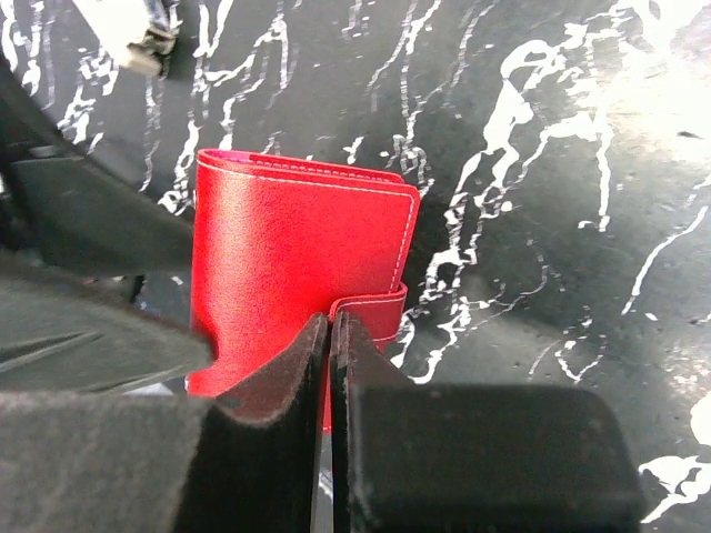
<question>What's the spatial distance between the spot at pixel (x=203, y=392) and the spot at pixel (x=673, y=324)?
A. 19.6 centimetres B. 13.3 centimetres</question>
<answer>A</answer>
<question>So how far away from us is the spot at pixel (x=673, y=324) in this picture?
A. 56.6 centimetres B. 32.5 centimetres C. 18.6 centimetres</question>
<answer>C</answer>
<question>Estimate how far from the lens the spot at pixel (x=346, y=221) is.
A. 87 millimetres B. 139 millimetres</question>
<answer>B</answer>
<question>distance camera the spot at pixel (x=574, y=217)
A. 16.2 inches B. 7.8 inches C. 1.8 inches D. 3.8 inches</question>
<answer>B</answer>
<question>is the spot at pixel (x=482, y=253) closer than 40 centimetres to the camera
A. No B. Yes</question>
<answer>B</answer>
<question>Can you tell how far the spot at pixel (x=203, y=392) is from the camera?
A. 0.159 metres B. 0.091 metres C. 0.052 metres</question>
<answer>A</answer>
